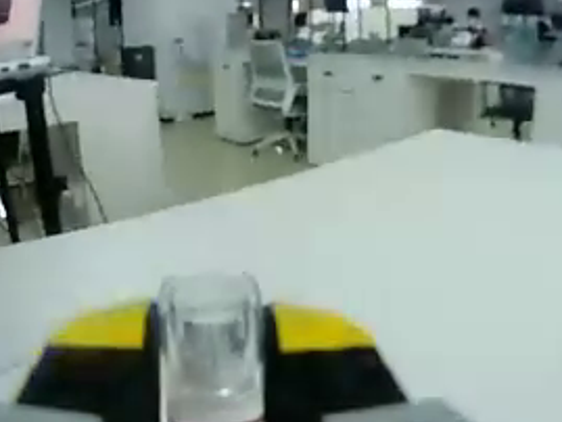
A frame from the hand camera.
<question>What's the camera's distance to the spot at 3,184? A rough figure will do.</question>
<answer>~1.32 m</answer>
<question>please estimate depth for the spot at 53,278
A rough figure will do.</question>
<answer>~0.35 m</answer>
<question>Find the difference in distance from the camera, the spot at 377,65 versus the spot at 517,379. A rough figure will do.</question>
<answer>~2.17 m</answer>
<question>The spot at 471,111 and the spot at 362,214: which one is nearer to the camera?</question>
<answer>the spot at 362,214</answer>
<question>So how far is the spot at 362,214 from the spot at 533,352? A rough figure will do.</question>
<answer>~0.28 m</answer>
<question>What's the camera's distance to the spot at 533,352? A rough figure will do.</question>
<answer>~0.26 m</answer>
